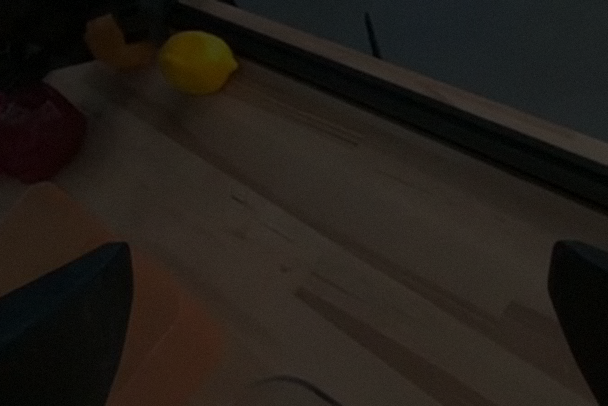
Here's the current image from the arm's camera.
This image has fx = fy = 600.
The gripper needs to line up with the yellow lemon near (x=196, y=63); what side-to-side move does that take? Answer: Left by 4 inches.
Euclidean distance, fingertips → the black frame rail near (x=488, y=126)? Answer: About 12 inches.
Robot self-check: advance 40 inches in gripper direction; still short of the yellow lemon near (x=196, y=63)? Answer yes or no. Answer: No.
